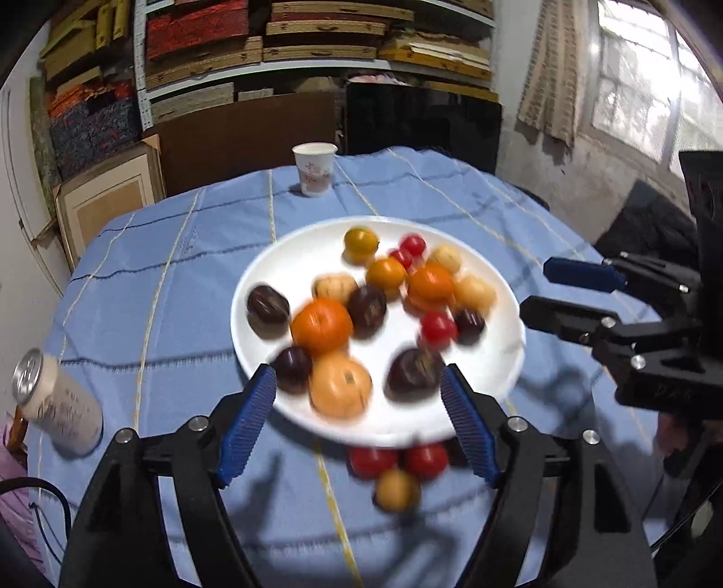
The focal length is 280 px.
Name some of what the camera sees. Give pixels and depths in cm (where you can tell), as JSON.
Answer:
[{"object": "can", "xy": [57, 403]}, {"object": "white plate", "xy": [271, 281]}, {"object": "blue checked tablecloth", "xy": [149, 290], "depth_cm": 27.8}]

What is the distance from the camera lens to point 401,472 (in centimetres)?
14.6

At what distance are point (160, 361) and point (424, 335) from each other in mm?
243

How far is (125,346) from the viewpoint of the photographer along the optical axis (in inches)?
8.50

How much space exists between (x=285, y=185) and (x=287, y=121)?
0.82 m

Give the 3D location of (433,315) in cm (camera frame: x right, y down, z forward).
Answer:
(6.2, 1.4, 22.2)

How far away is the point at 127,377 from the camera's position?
19.3 centimetres

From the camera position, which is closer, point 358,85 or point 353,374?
point 353,374

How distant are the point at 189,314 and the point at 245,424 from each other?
228 millimetres

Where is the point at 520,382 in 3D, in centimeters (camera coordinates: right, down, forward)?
(14.6, 7.5, 21.0)

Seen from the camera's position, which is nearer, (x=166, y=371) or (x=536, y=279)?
(x=166, y=371)

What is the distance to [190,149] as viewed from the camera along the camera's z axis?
3.051 ft

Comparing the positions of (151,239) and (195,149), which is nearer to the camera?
(151,239)

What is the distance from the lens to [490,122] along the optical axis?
1.29 meters

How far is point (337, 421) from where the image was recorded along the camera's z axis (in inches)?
6.50

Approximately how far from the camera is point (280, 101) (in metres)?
0.98

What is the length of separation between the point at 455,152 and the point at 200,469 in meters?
1.66

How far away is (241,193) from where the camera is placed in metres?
0.47
